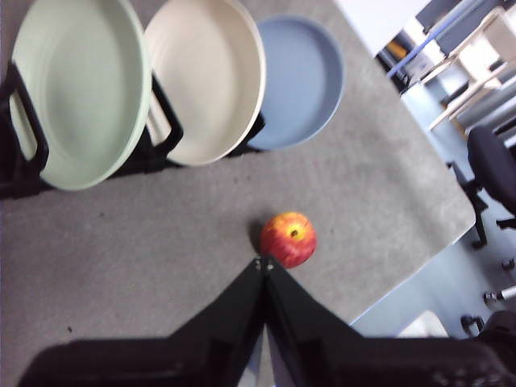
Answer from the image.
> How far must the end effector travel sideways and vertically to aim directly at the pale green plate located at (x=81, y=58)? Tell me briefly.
18.0 centimetres to the left and 7.0 centimetres up.
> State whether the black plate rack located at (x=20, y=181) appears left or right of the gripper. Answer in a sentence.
Pretty sure it's left.
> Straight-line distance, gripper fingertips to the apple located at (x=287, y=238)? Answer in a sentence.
The gap is 32.5 centimetres.
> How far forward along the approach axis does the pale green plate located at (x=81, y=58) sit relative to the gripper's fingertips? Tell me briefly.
About 27.2 centimetres.
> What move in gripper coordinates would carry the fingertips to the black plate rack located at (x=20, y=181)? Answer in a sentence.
You'd move 24.2 centimetres to the left, 4.4 centimetres down and 23.2 centimetres forward.
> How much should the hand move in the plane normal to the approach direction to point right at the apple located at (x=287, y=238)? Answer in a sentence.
To center the apple located at (x=287, y=238) on the tool axis, the gripper moves 2.9 centimetres to the right and 13.9 centimetres down.
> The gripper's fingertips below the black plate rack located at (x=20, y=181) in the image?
Yes.
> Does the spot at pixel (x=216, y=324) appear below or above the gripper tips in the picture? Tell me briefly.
In the picture, the spot at pixel (x=216, y=324) is below the gripper tips.
